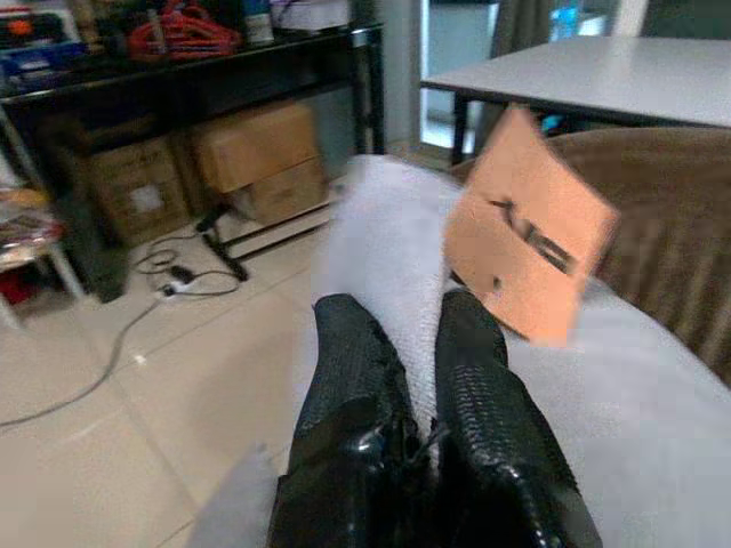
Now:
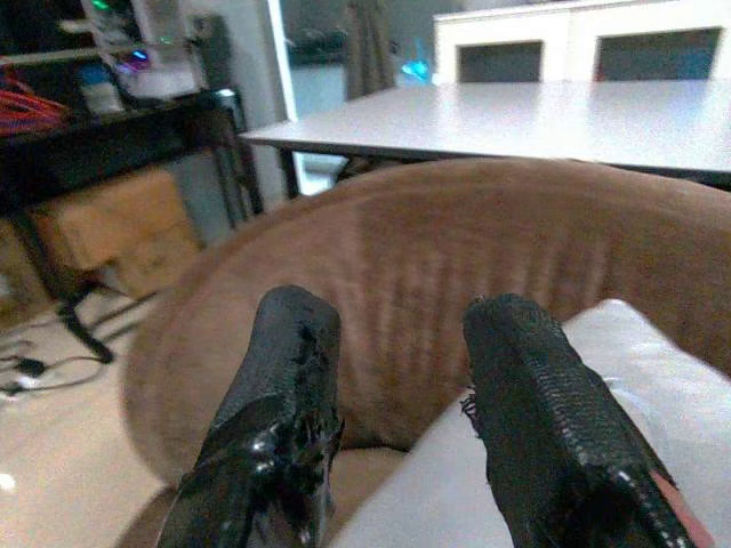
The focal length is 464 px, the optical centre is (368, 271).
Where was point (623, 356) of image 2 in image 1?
out of view
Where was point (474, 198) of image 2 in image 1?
[710, 170]
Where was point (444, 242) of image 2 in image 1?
[667, 212]
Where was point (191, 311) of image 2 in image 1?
hidden
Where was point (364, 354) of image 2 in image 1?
hidden
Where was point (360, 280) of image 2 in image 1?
hidden
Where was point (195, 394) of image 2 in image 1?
hidden
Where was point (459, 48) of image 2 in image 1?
out of view
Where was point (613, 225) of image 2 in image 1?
out of view
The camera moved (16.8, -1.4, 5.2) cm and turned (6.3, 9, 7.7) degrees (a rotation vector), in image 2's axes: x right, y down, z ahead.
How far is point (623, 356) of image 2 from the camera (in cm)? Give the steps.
Same point in image 1: out of view, so can't triangulate
Estimated depth ≈ 32.4 cm
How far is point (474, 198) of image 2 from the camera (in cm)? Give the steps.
Same point in image 1: (710, 170)
Lens distortion: small
Corrected for the turn = (710, 170) rotated by (-6.3, -9, -7.7) degrees = (592, 194)
Parallax in x = 592 − 474 = 118 px
Pixels from centre = 592 − 368 = 224 px
Depth = (focal length × move right − pixels from centre × move ahead) / parallax = (464 × 16.8 − 224 × 5.2) / 118 = (7795.2 − 1164.8) / 118 = 6630.4 / 118 = 56.2 cm
